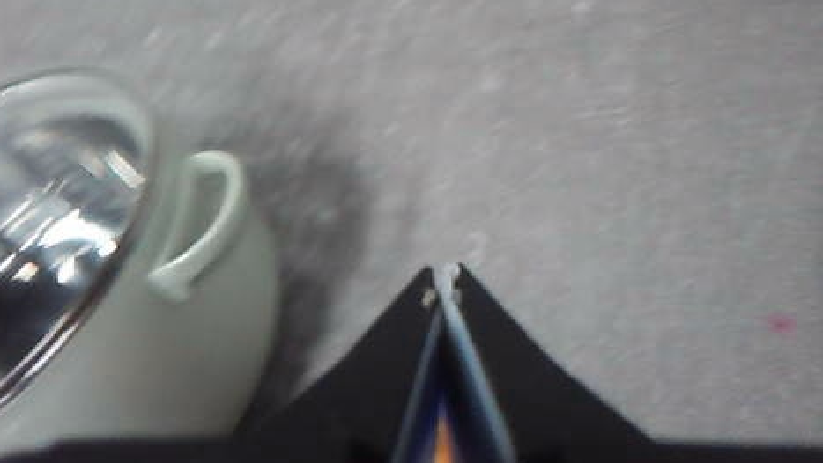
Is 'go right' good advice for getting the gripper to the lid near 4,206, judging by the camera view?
no
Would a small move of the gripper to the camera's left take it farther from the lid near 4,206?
no
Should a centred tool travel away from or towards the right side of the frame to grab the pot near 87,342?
away from
